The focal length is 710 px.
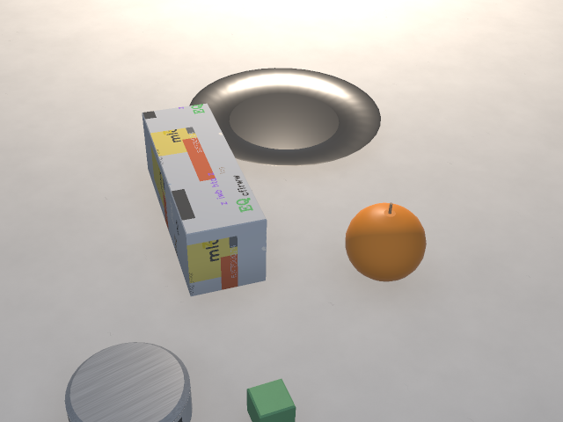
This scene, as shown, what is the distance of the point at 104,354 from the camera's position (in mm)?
510

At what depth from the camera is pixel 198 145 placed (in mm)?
666

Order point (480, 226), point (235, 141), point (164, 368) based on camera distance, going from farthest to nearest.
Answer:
point (235, 141), point (480, 226), point (164, 368)

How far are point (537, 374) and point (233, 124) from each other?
0.436 metres

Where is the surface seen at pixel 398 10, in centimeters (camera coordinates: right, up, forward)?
(18.3, 31.2, 111.1)

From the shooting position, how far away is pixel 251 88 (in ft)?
2.896

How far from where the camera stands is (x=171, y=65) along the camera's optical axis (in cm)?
94.5

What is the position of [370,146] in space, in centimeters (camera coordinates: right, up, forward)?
(10.0, 7.3, 80.1)

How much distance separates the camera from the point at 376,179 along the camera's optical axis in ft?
2.461

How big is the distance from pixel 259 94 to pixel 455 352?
0.437 metres

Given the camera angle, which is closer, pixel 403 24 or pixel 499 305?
pixel 499 305

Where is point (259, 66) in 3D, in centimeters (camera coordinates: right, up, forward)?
(-2.9, 19.3, 95.0)

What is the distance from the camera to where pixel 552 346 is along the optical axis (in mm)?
573

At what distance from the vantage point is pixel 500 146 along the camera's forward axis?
0.808 m

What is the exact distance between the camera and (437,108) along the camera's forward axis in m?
0.873

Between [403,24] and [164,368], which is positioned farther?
[403,24]

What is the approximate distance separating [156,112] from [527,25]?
2.116 feet

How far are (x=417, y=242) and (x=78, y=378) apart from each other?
288 millimetres

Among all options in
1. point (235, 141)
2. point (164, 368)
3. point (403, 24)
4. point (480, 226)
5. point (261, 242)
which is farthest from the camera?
point (403, 24)

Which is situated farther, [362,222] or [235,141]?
[235,141]

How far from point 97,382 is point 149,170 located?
0.988 ft

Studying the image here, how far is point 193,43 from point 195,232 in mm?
504

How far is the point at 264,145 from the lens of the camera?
31.08 inches
